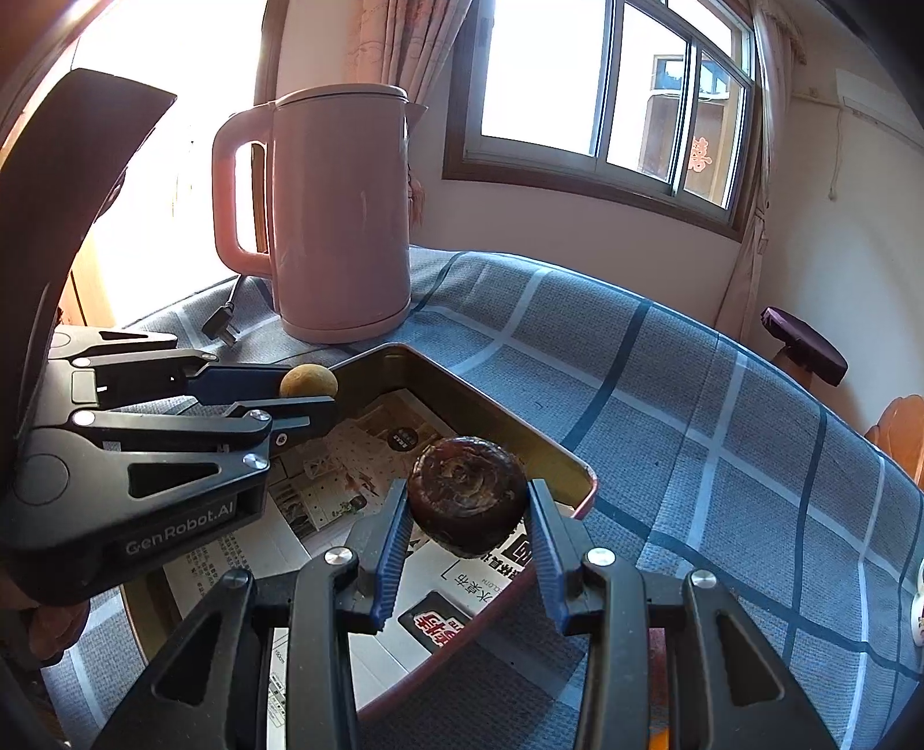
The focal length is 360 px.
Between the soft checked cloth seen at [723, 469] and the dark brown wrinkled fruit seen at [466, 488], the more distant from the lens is the soft checked cloth.
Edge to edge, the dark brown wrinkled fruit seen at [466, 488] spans 3.7 centimeters.
